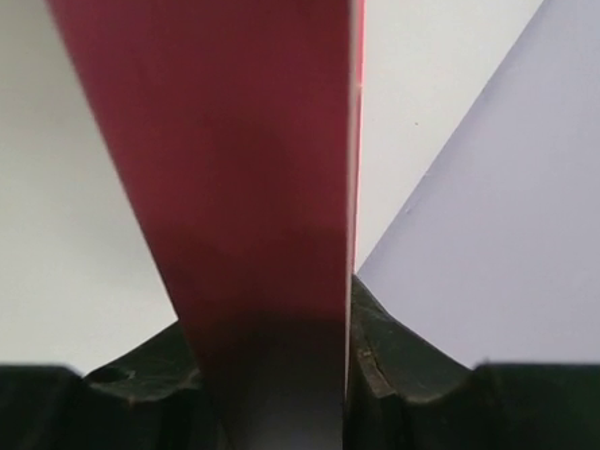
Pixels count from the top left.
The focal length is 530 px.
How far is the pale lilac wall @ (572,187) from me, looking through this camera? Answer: It's roughly 0.497 metres from the lens.
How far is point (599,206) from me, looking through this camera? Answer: It's roughly 0.480 metres from the lens.
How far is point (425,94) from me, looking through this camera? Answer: It's roughly 0.498 metres from the lens.
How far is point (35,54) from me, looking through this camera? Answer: It's roughly 0.260 metres from the lens.
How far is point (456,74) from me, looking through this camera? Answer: It's roughly 0.515 metres from the lens.
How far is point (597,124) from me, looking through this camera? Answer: It's roughly 0.498 metres from the lens.
